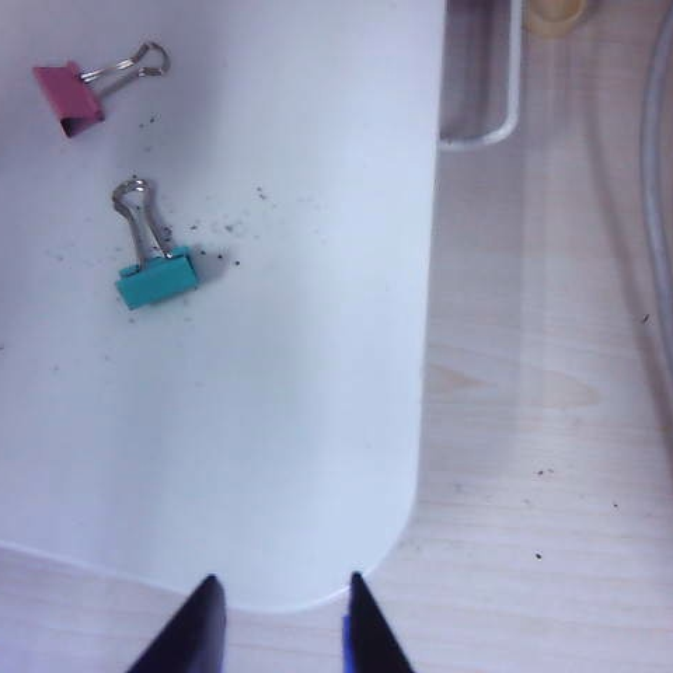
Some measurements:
**Question:** The teal clip near (154, 279) sideways from the fingers: how far, in cm?
**Answer:** left by 6.0 cm

**Question:** sideways move needed to align with the pink clip near (70, 97), in cm?
**Answer:** left by 9.9 cm

**Question:** what is distance of the pink clip near (70, 97) to the camera
Measure in cm.
**Answer:** 23.9 cm

